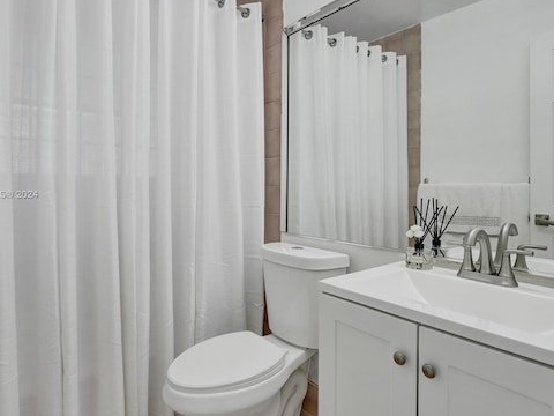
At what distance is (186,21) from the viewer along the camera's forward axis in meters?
1.61

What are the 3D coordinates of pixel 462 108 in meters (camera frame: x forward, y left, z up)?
(1.19, -0.62, 0.34)

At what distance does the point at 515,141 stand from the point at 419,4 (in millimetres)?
591

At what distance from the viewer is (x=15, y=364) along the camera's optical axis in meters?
1.18

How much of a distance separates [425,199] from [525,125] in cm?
37

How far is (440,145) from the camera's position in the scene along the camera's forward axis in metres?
1.25

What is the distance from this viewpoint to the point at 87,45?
1346 millimetres

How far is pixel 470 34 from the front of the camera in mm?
1157

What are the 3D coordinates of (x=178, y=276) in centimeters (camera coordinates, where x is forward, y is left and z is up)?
(166, 47, -33)

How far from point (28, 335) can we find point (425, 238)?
1.50 m

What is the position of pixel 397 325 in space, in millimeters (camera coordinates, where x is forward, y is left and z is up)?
(883, -292, -284)

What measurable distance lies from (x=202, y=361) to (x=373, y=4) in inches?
60.4

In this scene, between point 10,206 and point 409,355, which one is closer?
point 409,355

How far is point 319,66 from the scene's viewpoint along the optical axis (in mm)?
1672

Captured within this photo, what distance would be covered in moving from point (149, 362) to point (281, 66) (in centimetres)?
159

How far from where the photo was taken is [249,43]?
71.4 inches

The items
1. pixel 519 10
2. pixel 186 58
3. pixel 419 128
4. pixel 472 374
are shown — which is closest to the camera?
pixel 472 374

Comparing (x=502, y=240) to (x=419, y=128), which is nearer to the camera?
(x=502, y=240)

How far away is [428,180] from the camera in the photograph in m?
1.28

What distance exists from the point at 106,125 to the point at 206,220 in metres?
0.60

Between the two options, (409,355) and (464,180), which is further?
(464,180)

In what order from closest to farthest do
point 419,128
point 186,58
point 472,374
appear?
1. point 472,374
2. point 419,128
3. point 186,58

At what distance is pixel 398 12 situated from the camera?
131 centimetres
